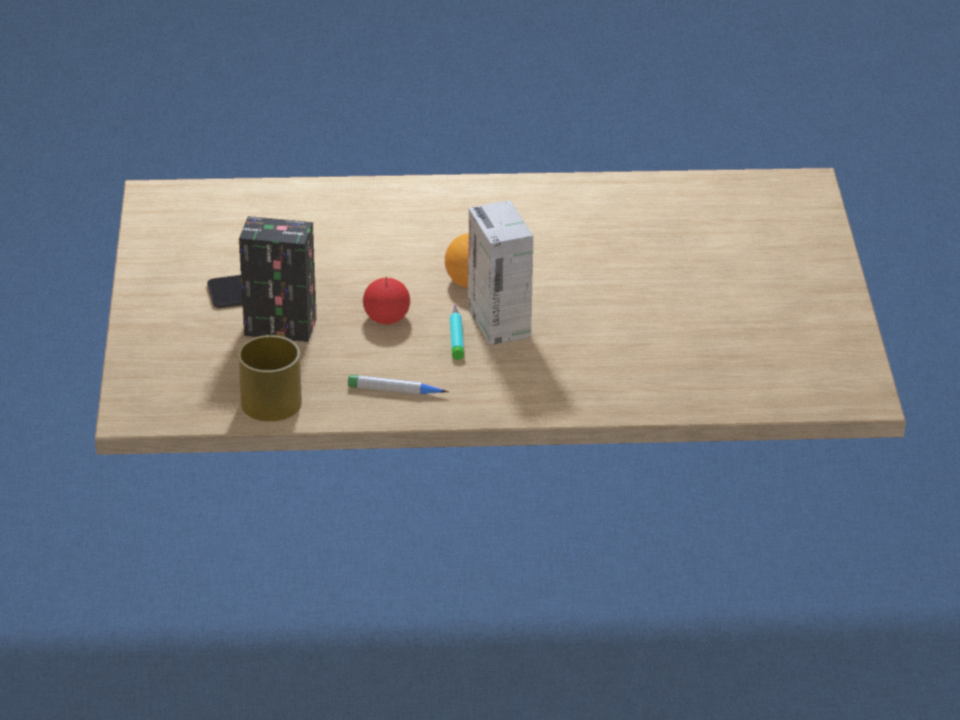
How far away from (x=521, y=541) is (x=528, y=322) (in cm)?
91.9

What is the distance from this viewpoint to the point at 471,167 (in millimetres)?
5434

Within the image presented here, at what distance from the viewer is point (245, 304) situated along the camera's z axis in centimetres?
361.5

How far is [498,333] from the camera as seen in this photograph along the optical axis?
3628 millimetres

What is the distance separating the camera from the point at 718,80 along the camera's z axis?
18.785ft

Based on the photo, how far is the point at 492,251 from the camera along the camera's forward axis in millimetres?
3542

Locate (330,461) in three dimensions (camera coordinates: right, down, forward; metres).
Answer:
(-0.264, 0.179, 4.650)

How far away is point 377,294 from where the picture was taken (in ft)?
11.930

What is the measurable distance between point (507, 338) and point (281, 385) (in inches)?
13.87

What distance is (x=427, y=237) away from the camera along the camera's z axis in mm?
3850

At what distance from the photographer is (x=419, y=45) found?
5838 millimetres

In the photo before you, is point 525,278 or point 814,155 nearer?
point 525,278

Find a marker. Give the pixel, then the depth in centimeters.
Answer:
(456, 334), 362.6 centimeters

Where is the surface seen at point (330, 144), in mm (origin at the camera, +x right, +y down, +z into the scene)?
(-313, -451, 5502)

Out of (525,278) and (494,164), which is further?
(494,164)

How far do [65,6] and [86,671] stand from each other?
2207 mm

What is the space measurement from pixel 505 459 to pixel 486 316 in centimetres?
106.3

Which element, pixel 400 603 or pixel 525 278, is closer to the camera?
pixel 525 278
